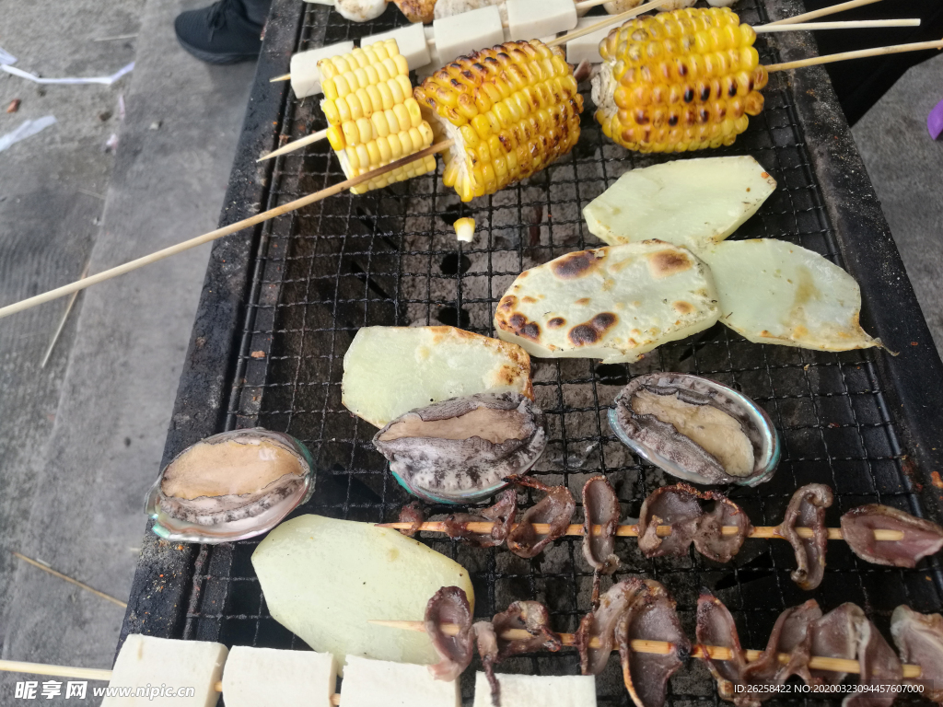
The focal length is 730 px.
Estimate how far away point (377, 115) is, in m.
0.28
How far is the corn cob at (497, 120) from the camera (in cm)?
29.6
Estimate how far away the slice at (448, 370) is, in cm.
25.7
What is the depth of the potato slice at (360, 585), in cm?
21.8
